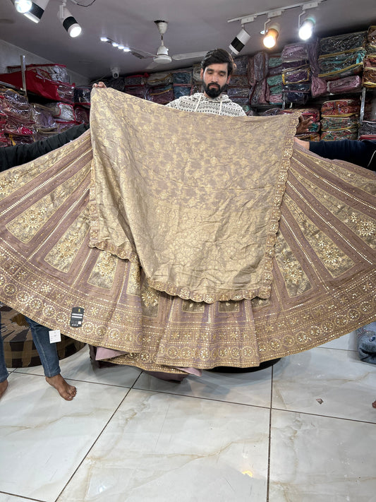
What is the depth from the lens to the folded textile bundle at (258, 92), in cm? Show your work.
Edge pixels: (259, 81), (260, 105)
Physical size across the view ≈ 32.6 cm
Apparent size = √((260 - 259)² + (105 - 81)²) = 24 px
Focal length ≈ 340 px
Depth = focal length × physical size / apparent size = 340 × 32.6 / 24 = 461.8 cm
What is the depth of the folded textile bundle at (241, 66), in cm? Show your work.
Edge pixels: (240, 56), (240, 76)
Physical size across the view ≈ 27.7 cm
Apparent size = 76 - 56 = 20 px
Depth = focal length × physical size / apparent size = 340 × 27.7 / 20 = 470.9 cm
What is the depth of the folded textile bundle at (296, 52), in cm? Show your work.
Edge pixels: (281, 53), (308, 53)
Physical size across the view ≈ 31.8 cm
Apparent size = 308 - 281 = 27 px
Depth = focal length × physical size / apparent size = 340 × 31.8 / 27 = 400.4 cm
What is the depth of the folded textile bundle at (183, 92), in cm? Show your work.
Edge pixels: (173, 90), (191, 90)
Physical size across the view ≈ 26.7 cm
Apparent size = 191 - 173 = 18 px
Depth = focal length × physical size / apparent size = 340 × 26.7 / 18 = 504.3 cm
